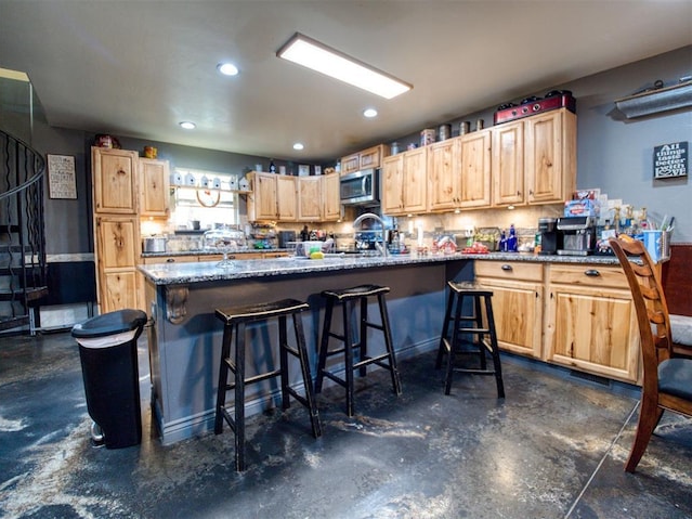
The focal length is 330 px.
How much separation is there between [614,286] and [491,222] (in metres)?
1.52

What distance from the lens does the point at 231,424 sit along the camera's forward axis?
164 cm

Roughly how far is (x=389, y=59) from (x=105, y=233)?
366 cm

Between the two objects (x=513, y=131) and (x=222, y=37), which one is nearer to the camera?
(x=222, y=37)

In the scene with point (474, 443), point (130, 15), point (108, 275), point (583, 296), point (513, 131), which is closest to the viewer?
point (474, 443)

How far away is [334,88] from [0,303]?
4355 mm

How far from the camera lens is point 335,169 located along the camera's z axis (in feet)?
18.1

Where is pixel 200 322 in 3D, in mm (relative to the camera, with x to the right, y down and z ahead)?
(-815, 353, 1865)

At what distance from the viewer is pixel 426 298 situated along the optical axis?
10.2ft

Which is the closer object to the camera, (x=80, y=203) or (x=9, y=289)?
(x=9, y=289)

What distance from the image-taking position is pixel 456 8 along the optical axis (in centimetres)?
203

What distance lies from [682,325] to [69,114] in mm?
5674

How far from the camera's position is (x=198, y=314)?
186 centimetres

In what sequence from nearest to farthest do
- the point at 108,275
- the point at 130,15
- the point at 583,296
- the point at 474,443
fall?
1. the point at 474,443
2. the point at 130,15
3. the point at 583,296
4. the point at 108,275

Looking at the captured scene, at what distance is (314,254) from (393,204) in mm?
1912

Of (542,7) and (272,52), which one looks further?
(272,52)

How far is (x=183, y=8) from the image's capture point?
2001 millimetres

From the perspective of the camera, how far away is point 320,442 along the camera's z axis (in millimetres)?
1740

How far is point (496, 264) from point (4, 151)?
5312 mm

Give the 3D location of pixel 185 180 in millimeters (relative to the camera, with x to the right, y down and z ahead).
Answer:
(-2293, -1132, 4747)

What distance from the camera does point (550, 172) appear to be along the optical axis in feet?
9.64

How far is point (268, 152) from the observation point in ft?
17.4

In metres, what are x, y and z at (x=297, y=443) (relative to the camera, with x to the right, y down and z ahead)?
(-0.25, 0.96, 1.73)
